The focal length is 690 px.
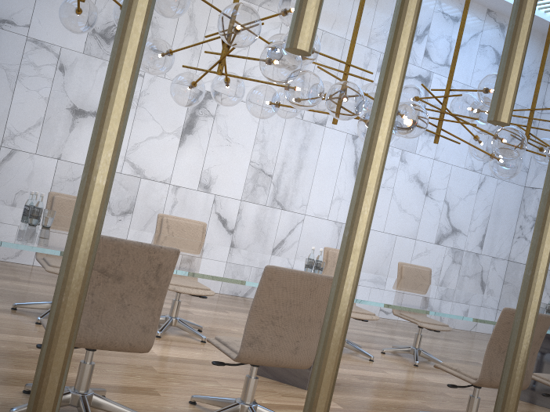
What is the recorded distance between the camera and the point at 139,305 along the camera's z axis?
3.54 meters

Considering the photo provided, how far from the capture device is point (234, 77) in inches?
218

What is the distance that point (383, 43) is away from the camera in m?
9.85

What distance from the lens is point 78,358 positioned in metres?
4.77

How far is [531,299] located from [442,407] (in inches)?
210

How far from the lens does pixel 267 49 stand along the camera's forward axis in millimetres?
4481

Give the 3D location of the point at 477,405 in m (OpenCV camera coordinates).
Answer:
(1.46, 1.44, 5.04)

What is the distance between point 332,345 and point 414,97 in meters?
5.82

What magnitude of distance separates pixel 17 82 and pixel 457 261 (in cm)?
696

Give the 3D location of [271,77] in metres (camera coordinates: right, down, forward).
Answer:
(-0.02, -0.84, 4.51)

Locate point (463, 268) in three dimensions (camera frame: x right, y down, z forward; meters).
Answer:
(2.99, 0.99, 11.03)

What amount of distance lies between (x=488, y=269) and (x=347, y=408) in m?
6.91

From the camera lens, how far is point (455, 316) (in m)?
4.96

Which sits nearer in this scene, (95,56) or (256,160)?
(95,56)

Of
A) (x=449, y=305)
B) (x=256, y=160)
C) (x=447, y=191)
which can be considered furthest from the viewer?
(x=447, y=191)

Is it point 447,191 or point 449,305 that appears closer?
point 449,305

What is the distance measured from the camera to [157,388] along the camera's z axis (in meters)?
4.49

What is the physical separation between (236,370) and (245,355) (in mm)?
1574

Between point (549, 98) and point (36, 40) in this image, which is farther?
point (549, 98)

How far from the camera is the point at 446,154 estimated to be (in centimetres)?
1062

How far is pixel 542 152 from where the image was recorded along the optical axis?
22.7 ft

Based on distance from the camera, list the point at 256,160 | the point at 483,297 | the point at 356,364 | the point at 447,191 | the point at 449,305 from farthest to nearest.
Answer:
the point at 447,191 → the point at 256,160 → the point at 483,297 → the point at 356,364 → the point at 449,305

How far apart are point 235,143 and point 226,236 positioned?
3.96 feet
